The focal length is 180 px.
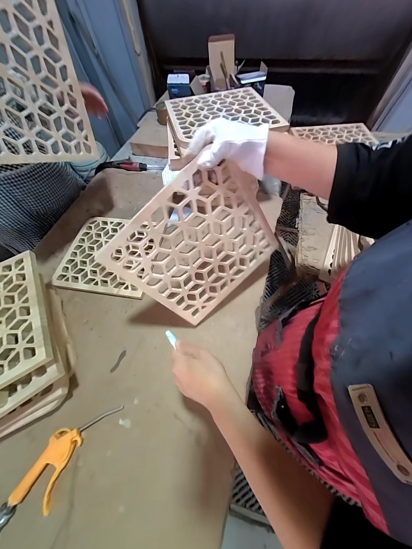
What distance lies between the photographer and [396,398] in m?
0.123

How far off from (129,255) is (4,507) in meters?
0.520

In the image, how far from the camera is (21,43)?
1.180ft

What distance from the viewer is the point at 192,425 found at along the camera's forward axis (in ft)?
1.245

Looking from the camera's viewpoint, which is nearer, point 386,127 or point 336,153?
point 336,153

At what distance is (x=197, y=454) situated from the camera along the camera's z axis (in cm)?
35.4

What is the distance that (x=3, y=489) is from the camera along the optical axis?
0.355 metres

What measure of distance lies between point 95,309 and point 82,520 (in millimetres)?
412

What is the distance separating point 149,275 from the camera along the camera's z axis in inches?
14.06

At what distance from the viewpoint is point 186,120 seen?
51.3 centimetres

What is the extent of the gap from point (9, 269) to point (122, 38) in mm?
2048

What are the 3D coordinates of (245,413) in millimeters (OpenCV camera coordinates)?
(50, 178, 229)

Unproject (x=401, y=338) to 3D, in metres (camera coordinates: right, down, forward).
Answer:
(0.151, 0.050, 0.139)

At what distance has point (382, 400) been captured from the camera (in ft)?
0.421

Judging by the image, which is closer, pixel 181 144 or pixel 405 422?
pixel 405 422

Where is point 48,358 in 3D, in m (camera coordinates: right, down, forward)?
(-0.301, 0.161, 0.342)

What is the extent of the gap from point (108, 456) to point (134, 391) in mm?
119

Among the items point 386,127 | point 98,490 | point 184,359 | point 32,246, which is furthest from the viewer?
point 386,127

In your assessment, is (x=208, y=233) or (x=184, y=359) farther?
(x=208, y=233)

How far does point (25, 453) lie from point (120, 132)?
7.790 feet

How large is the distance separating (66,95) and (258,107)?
1.687 feet

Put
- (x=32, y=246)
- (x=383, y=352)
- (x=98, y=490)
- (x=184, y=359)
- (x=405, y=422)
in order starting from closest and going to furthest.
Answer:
(x=405, y=422) → (x=383, y=352) → (x=184, y=359) → (x=98, y=490) → (x=32, y=246)

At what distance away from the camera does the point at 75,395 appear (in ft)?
1.382
